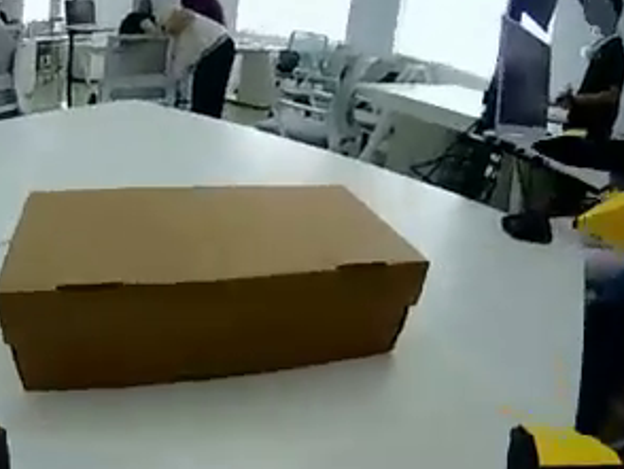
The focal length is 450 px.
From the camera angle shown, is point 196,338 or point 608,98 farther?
point 608,98

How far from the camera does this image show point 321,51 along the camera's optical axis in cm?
489.7

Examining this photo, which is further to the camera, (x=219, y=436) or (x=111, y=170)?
(x=111, y=170)

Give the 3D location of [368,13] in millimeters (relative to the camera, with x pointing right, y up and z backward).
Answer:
(698, 2484, -4646)

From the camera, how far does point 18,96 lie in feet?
6.86

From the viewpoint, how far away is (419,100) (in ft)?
7.03

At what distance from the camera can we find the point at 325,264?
0.30 m

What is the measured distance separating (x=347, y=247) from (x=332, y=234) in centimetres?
2.2

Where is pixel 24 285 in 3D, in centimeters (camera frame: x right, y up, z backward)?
(-16.5, -3.0, -22.0)

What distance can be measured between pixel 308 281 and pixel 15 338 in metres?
0.19

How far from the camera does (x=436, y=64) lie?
4269mm

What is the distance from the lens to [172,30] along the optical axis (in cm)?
271.9

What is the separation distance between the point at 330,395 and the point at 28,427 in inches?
8.49

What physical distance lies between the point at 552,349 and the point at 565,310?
0.10 meters

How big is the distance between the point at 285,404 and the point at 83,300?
157 mm

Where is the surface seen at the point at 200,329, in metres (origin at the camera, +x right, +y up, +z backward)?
(-0.072, -0.062, -0.282)

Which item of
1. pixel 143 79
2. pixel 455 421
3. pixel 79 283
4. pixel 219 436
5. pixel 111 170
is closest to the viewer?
pixel 79 283

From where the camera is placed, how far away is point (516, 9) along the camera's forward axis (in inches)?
35.18

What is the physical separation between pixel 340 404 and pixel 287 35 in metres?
5.62

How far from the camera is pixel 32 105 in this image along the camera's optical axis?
168.31 inches

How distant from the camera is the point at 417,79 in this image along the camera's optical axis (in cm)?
318.5

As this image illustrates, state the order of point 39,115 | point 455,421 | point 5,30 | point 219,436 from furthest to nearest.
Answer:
point 5,30
point 39,115
point 455,421
point 219,436

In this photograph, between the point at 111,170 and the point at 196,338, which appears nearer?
the point at 196,338
